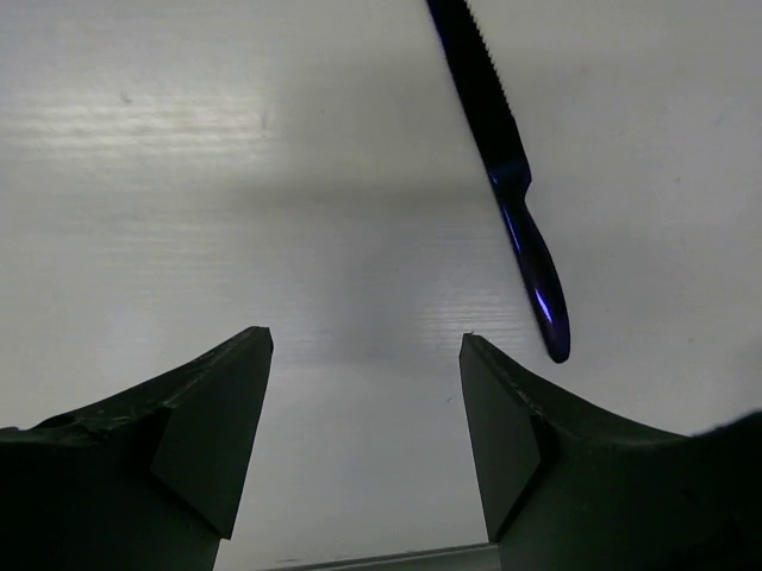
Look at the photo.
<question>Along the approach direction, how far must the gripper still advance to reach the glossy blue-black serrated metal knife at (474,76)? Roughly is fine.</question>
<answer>12 cm</answer>
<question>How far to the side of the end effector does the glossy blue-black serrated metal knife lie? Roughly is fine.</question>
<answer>right by 5 cm</answer>
